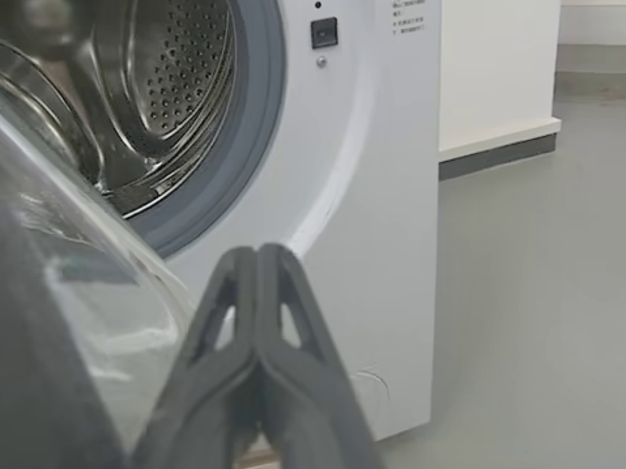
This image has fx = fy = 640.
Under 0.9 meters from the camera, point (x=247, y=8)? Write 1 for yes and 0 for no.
1
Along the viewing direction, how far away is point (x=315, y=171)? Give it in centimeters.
About 55.8 centimeters
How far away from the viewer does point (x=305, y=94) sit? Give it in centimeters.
About 52.7 centimeters
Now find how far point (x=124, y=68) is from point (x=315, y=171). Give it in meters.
About 0.393 meters
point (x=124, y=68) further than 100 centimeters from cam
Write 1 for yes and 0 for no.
0
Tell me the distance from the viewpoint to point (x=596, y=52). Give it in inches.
About 70.4 inches
